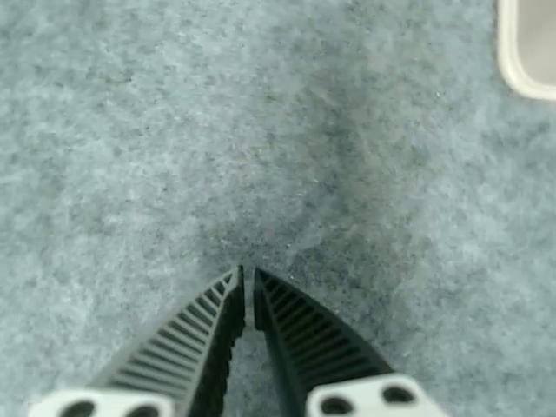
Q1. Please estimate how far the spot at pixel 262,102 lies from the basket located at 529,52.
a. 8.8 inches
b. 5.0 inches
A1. b.

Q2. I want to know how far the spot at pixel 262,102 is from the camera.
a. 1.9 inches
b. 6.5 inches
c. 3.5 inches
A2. b.

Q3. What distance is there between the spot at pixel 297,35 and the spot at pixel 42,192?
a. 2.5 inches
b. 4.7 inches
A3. b.

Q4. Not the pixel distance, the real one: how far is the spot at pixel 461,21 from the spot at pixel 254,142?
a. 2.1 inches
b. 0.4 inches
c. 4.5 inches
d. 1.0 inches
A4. c.

